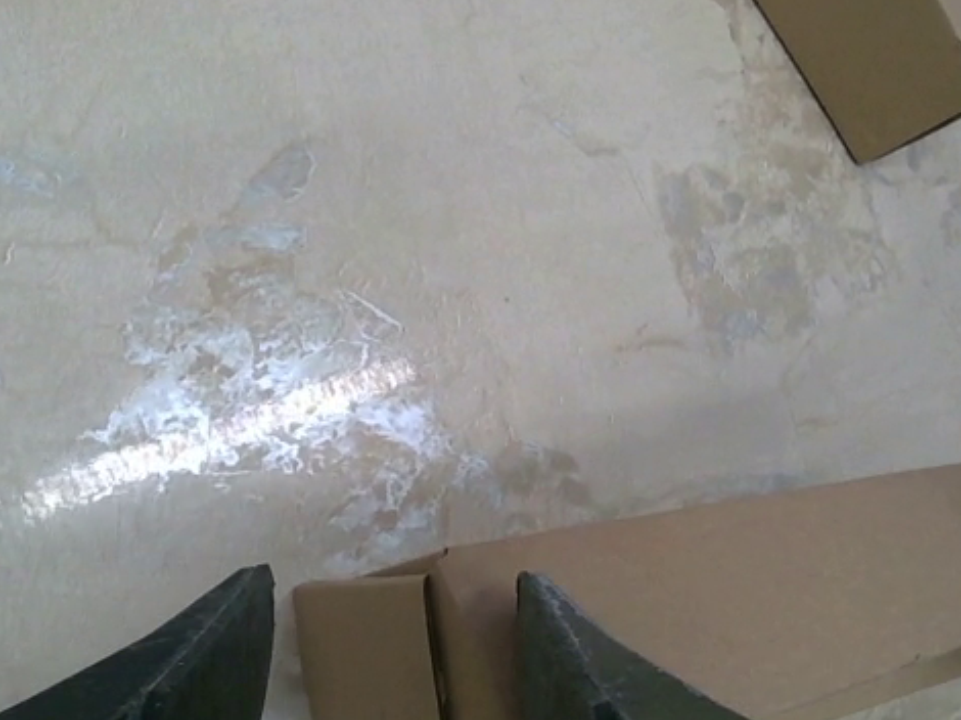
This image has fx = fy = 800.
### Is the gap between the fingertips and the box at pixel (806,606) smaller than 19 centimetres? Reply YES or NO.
YES

